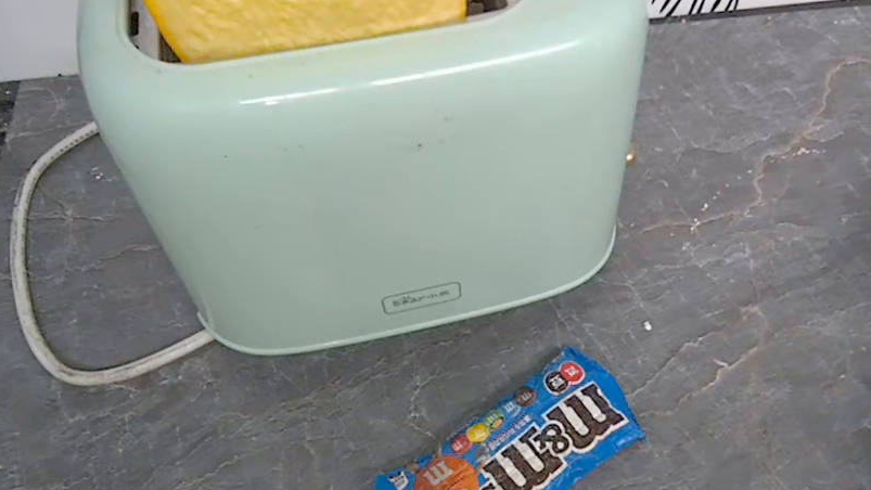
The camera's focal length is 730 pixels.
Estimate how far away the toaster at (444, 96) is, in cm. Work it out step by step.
Physical size ≈ 20.4 cm
Edge pixels: (114, 158), (642, 60)
Size in the image = √((642 - 114)² + (158 - 60)²) = 537 px
Distance from the camera = focal length · physical size / size in the image = 730 · 20.4 / 537 = 27.7 cm
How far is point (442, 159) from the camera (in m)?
0.288
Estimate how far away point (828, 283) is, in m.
0.414
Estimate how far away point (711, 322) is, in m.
0.400
